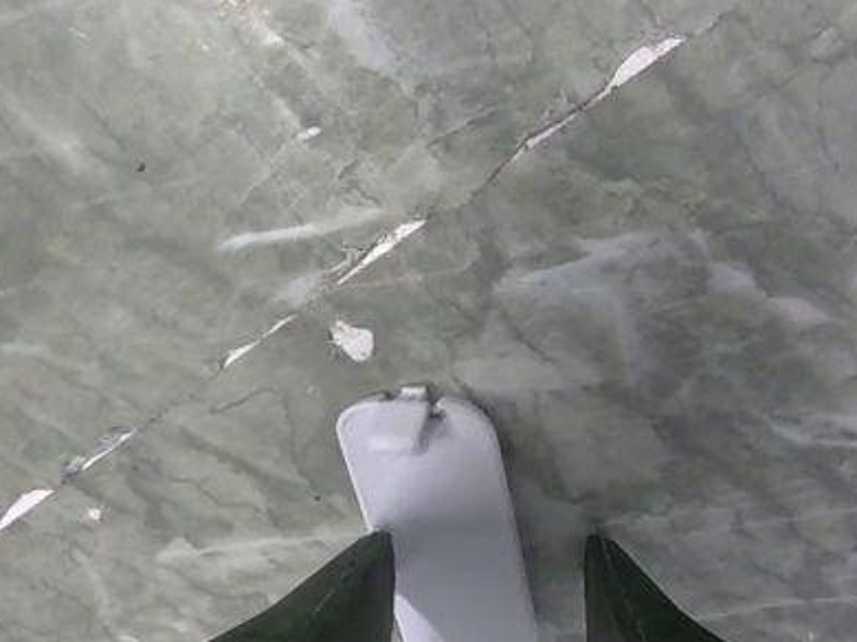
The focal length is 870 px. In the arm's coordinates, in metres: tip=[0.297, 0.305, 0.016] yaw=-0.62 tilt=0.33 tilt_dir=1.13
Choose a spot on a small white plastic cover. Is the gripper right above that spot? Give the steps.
Small white plastic cover: at (423, 458)
Where the gripper would land: (484, 553)
Gap right in the image ≈ -0.009 m
Gap up in the image ≈ 0.019 m
Image right, in the arm's axes = (cos(yaw), sin(yaw)) = (cos(-0.62), sin(-0.62)) = (0.814, -0.581)
Image up, in the arm's axes = (-sin(yaw), cos(yaw)) = (0.581, 0.814)
Move = gap right · image right + gap up · image up = -0.009 · (0.814, -0.581) + 0.019 · (0.581, 0.814) = (0.004, 0.021) m
Goal = tip + move = (0.297, 0.305) + (0.004, 0.021) = (0.301, 0.326) m
Length of the move = √(0.004² + 0.021²) = 0.021 m
Lined up (within 0.02 m)? 0.021 ≥ 0.02, so no
